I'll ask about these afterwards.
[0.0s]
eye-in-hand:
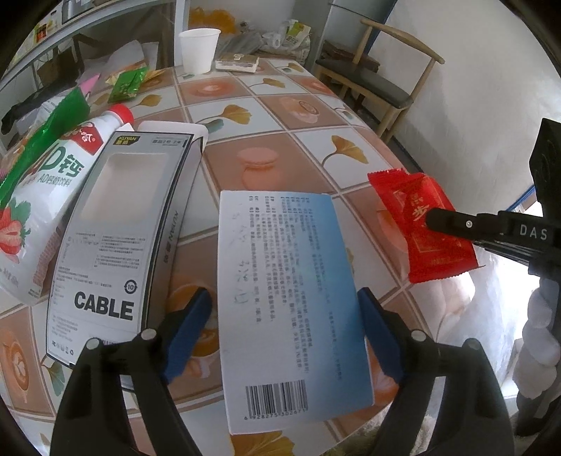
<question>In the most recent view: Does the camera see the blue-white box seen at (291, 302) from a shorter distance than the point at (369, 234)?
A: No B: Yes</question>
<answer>B</answer>
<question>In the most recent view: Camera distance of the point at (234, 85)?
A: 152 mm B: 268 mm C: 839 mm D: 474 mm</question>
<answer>B</answer>
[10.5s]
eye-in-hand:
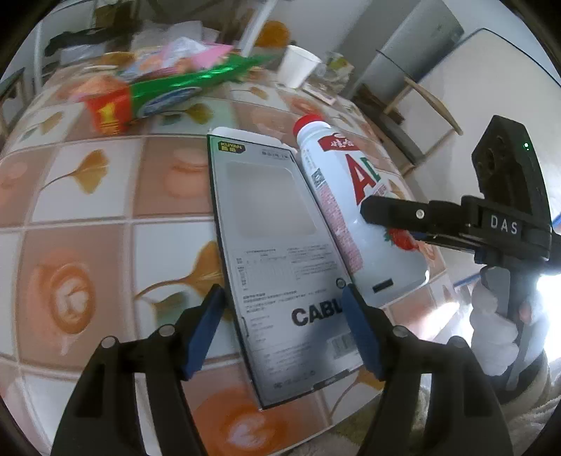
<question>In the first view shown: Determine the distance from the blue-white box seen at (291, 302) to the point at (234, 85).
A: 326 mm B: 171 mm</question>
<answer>A</answer>
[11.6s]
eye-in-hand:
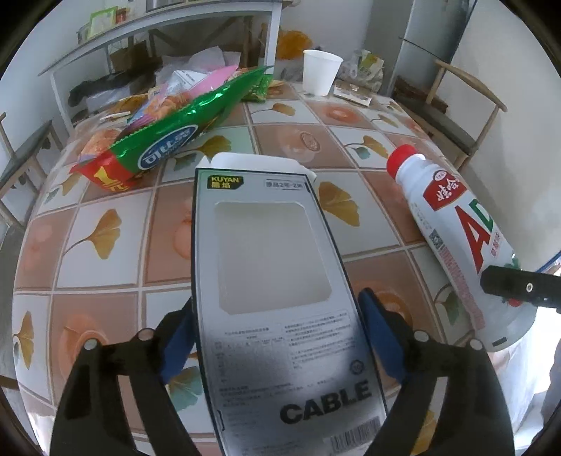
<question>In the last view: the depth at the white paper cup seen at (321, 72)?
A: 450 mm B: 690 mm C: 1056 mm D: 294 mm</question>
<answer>D</answer>
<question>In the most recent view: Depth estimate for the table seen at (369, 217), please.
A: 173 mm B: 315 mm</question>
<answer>A</answer>
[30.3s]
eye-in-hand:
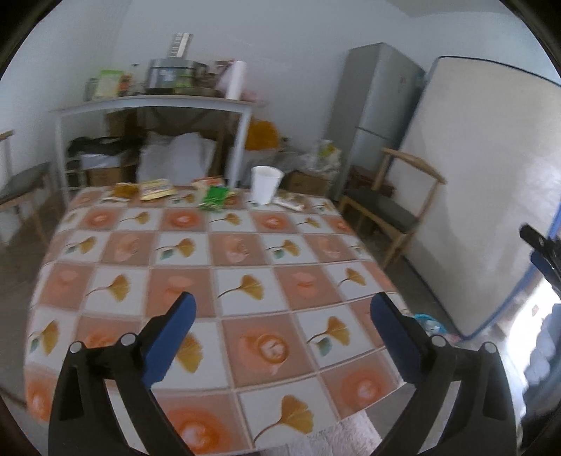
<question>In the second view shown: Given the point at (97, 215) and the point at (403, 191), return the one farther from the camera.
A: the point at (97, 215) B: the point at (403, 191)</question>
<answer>B</answer>
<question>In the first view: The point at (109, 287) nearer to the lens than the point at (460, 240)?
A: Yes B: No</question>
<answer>A</answer>
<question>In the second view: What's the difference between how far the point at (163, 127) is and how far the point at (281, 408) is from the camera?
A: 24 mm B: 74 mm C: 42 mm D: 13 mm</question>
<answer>B</answer>
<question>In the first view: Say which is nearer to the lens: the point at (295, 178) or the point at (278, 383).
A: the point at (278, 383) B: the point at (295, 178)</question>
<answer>A</answer>
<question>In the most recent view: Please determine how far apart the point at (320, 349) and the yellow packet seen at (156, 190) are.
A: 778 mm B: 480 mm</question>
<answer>B</answer>
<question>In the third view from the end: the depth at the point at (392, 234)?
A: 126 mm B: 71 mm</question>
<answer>A</answer>
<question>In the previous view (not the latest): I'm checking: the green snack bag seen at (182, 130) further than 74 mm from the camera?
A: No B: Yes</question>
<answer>B</answer>
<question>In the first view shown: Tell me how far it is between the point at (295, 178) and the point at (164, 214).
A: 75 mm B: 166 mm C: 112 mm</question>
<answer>C</answer>
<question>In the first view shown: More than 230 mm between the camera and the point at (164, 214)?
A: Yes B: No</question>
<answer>B</answer>
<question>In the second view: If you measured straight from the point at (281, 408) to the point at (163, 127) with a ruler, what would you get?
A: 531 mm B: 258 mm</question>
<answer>B</answer>
